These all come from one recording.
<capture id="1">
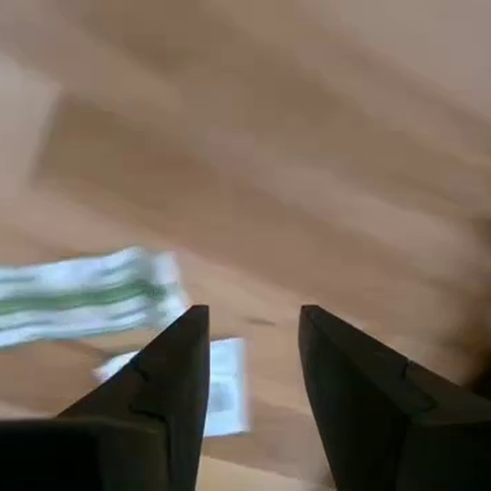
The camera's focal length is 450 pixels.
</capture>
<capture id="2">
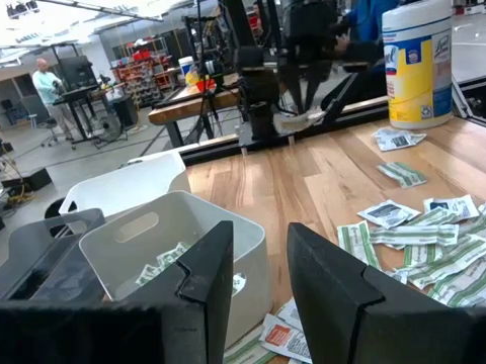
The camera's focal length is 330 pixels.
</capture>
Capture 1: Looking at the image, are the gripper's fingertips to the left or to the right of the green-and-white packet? Right.
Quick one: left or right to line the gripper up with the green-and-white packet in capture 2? Right.
